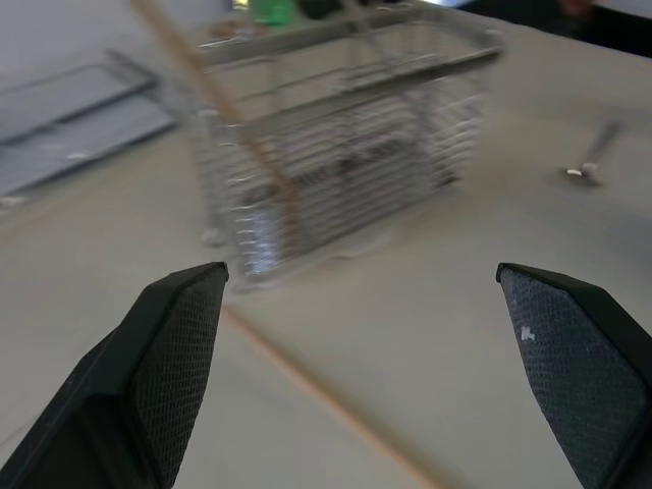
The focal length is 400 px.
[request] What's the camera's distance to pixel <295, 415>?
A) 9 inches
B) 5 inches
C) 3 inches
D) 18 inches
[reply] A)
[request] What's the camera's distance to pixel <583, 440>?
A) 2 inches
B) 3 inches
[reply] B)
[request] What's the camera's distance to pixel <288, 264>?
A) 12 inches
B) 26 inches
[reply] A)
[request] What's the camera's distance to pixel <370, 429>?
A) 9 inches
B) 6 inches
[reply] A)
